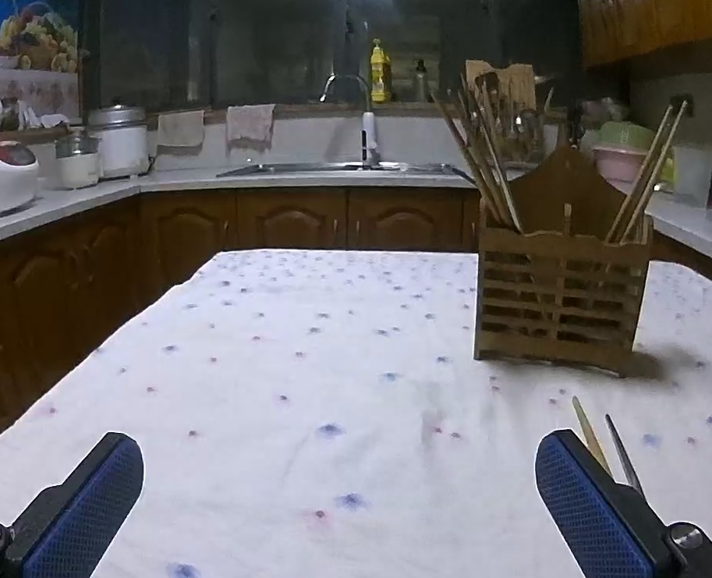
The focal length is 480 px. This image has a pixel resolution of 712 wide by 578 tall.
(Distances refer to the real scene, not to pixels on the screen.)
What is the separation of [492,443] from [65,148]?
1.691 meters

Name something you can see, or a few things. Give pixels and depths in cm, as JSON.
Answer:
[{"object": "cloth-covered table", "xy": [281, 370], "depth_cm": 38.4}]

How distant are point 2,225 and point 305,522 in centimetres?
104.2

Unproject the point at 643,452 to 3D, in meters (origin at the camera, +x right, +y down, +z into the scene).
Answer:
(0.193, 0.107, 0.267)

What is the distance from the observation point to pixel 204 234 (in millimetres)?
1508

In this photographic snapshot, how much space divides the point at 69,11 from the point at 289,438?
246.9 centimetres

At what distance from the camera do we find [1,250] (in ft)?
2.868

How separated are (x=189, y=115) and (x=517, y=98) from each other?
1354mm

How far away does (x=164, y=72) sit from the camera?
6.640 ft

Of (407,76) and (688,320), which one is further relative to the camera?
(407,76)

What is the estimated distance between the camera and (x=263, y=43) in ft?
6.429

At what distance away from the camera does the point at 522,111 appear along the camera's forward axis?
1635 mm

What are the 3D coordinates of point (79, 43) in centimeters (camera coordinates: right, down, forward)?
(-137.7, -125.2, 190.1)

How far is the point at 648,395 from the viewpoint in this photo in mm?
331

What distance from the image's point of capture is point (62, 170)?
1438 millimetres

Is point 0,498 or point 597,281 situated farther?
point 597,281

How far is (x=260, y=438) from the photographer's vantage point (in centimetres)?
29.6

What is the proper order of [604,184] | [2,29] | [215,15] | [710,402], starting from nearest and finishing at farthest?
[710,402]
[604,184]
[2,29]
[215,15]
